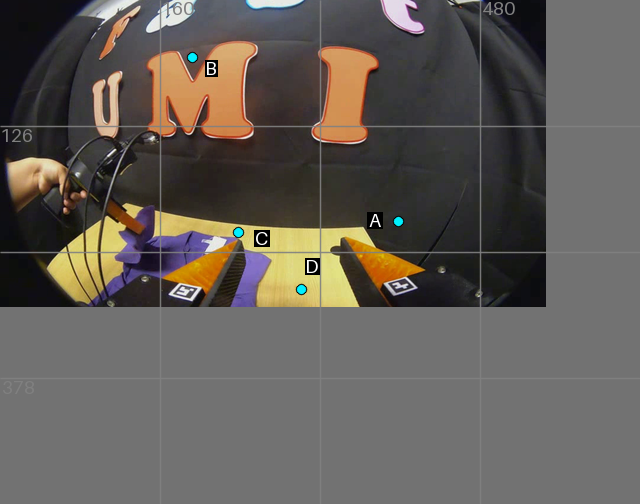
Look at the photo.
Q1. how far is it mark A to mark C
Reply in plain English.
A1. Looks like 60 centimetres.

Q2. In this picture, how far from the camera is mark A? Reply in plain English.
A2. Around 57 centimetres.

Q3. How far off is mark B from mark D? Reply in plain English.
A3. Around 73 centimetres, point to point.

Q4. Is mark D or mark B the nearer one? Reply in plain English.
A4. Going with mark D.

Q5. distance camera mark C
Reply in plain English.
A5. Roughly 61 centimetres.

